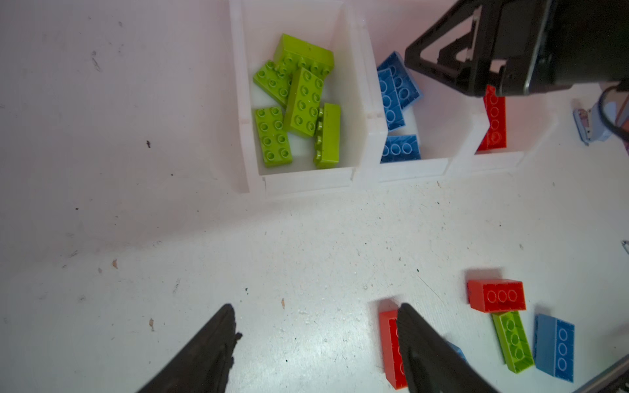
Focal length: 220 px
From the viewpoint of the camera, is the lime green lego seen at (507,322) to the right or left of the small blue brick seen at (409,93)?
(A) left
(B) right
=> B
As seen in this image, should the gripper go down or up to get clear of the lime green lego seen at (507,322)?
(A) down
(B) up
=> B
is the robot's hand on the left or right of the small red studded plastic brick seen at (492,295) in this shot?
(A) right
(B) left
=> B
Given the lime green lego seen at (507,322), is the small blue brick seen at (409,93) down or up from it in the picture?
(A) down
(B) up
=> B
